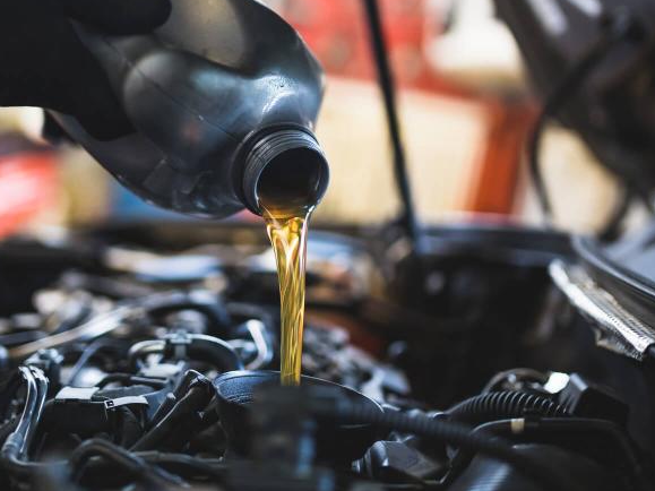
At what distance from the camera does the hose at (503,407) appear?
61.0 cm
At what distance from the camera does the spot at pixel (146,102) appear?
65.3 cm
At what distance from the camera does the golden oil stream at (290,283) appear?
67.5 cm
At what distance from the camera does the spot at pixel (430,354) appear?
108.2 cm
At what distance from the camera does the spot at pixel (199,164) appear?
66.5 cm
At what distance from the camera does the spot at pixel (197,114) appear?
64.3 cm
